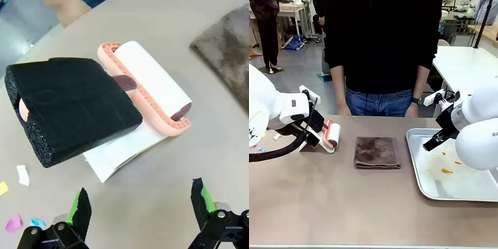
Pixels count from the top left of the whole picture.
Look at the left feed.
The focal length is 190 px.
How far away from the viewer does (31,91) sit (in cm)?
10.6

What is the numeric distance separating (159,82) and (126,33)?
0.136m

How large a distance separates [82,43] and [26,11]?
1731 millimetres

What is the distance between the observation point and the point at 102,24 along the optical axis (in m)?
0.289

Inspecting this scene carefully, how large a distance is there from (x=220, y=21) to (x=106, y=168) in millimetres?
282

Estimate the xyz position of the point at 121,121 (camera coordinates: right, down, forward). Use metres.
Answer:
(-0.002, -0.002, 0.136)

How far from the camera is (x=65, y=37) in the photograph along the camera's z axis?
29.8cm

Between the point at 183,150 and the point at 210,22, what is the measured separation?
0.212m

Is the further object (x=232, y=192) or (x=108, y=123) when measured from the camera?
(x=232, y=192)

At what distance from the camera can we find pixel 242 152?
0.215m

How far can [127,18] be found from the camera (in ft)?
0.928

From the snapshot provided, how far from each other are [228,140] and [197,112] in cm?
5.7

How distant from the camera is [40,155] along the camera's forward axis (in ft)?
0.324

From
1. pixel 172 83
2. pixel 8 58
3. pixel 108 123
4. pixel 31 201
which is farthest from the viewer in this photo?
pixel 8 58

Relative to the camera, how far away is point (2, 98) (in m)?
0.301

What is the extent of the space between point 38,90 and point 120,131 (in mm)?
62

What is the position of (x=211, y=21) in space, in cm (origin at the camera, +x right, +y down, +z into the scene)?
(14.4, -17.0, 25.6)

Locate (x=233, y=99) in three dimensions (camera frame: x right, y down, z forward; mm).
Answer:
(150, -35, 230)

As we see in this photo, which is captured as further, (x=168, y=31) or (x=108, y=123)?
(x=168, y=31)

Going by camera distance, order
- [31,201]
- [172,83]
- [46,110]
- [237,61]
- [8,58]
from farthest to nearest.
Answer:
[8,58], [31,201], [237,61], [172,83], [46,110]

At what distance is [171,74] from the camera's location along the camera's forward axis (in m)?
0.251

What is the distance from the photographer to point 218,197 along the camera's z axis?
0.211m

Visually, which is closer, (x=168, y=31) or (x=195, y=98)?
(x=195, y=98)
